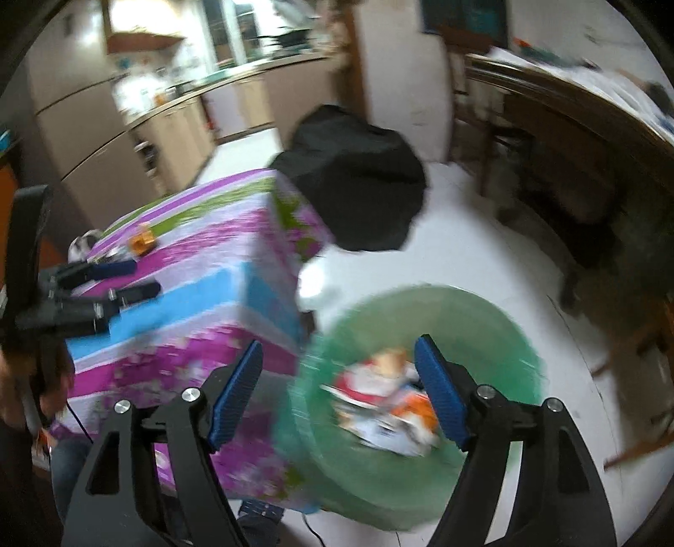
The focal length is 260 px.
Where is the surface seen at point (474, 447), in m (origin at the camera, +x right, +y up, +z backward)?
(0.035, -0.044, -0.050)

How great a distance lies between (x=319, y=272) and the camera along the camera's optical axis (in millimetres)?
988

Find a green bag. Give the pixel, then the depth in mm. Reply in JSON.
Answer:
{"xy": [518, 333], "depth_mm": 219}

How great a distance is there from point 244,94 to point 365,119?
2.014 meters

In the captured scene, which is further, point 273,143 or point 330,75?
point 273,143

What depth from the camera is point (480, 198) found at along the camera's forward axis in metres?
1.177

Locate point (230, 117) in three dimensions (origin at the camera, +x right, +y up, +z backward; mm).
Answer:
(-1312, 1915, -2438)

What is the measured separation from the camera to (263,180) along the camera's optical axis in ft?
1.531

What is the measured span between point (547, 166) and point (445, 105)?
71.2cm

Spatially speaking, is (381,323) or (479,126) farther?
(479,126)

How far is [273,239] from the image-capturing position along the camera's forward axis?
428 mm

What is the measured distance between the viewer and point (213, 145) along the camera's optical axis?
7.874 ft

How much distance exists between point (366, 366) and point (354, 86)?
4.822ft

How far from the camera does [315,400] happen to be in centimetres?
23.0

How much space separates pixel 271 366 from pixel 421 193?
1.123m

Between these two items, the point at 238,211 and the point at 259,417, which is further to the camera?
the point at 238,211

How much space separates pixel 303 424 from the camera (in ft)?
0.644

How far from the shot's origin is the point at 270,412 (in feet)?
0.961
